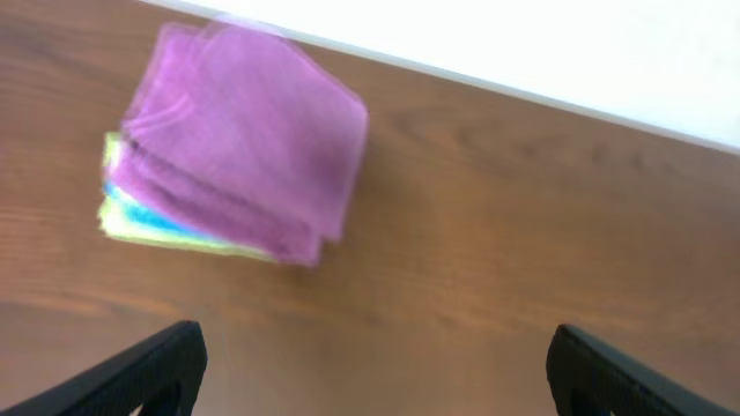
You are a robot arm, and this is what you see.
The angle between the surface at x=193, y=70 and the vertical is 72 deg.
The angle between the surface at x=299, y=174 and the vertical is 61 deg.
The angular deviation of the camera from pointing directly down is 29 deg.
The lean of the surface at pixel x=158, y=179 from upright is 38 deg.
